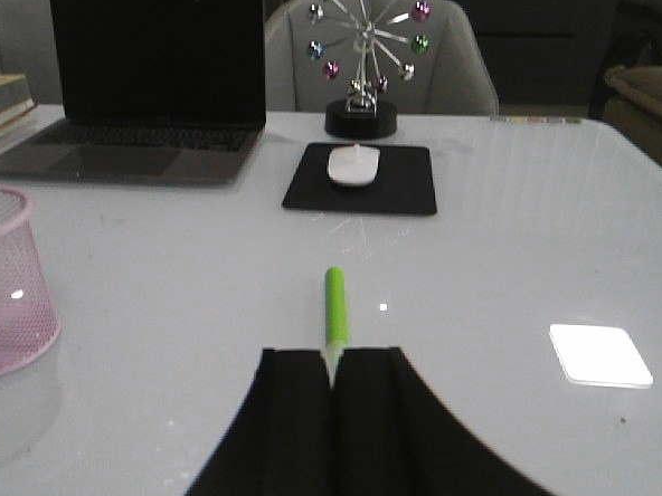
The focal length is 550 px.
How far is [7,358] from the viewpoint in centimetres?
36.4

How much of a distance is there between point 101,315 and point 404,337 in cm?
23.0

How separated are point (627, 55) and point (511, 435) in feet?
6.611

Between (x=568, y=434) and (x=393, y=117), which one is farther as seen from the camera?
(x=393, y=117)

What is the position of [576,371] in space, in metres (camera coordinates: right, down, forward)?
(0.164, 0.082, 0.374)

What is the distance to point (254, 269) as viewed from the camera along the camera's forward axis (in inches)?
18.91

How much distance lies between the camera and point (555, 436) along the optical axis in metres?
0.327

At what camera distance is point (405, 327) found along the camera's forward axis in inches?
16.20

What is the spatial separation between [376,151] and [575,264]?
0.273 metres

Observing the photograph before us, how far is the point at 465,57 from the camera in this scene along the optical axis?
0.946 metres

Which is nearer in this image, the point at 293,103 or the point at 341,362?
the point at 341,362

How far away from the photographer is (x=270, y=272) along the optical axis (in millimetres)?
477

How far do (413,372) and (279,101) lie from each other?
38.35 inches

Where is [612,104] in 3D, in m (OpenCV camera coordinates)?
(0.803, -0.411, 1.595)

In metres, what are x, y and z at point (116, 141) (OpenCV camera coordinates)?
(-0.285, -0.142, 0.730)

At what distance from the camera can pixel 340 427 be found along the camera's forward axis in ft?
0.305

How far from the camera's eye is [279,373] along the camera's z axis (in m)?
0.105

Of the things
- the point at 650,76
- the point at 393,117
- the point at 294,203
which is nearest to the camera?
the point at 294,203

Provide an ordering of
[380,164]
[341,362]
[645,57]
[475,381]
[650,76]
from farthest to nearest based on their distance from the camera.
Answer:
[645,57] > [650,76] > [380,164] > [475,381] > [341,362]

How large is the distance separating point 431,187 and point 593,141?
0.301 meters

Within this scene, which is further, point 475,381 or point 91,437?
point 475,381

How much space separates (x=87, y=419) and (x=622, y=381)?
338 mm

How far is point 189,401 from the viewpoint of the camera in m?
0.346
